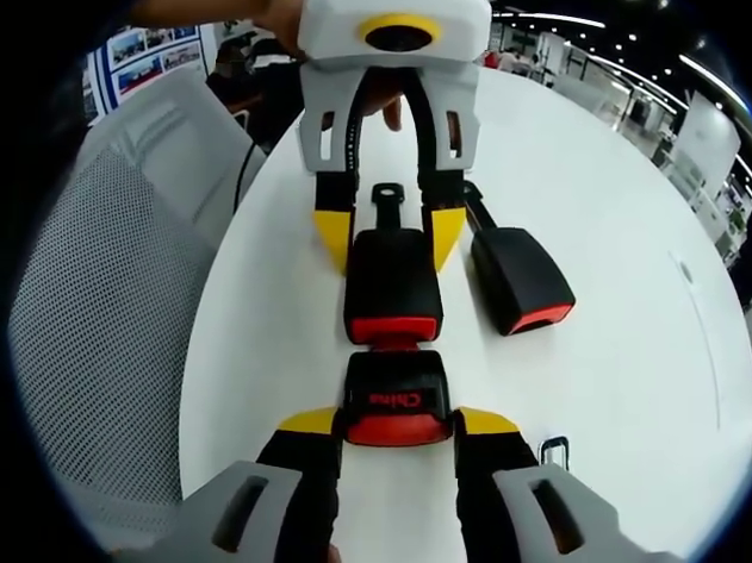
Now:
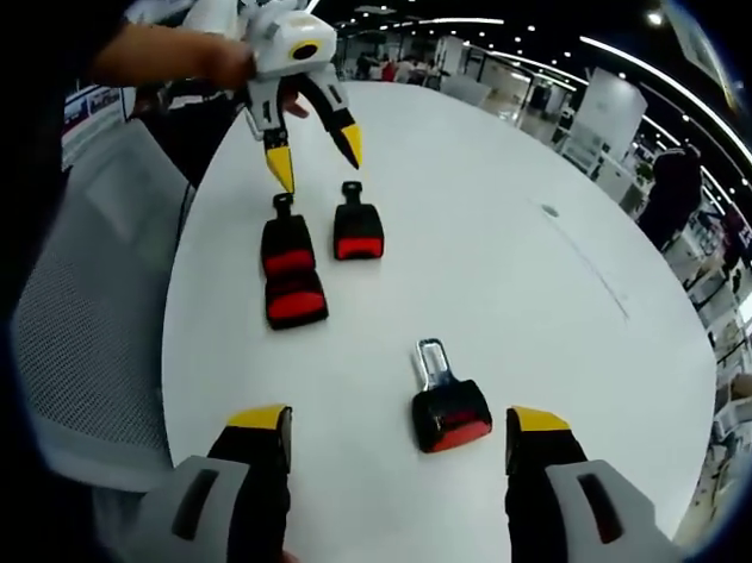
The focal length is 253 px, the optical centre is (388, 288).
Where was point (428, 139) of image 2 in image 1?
[563, 143]
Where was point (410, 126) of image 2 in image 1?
[539, 121]
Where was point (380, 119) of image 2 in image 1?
[503, 106]
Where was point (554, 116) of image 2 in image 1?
[653, 135]
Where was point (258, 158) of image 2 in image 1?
hidden
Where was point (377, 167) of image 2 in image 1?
[516, 168]
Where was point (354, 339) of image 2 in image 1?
hidden
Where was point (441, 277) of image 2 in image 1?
[597, 375]
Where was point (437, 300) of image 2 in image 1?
[587, 413]
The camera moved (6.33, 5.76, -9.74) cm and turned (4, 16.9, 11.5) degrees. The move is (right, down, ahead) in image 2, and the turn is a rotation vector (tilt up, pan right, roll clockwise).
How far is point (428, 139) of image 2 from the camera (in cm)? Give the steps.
In image 1: (563, 143)
Lens distortion: too large to triangulate
Depth by eye ≈ 52.0 cm
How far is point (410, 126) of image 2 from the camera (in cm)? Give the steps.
In image 1: (539, 121)
Lens distortion: too large to triangulate
Depth by eye ≈ 57.5 cm
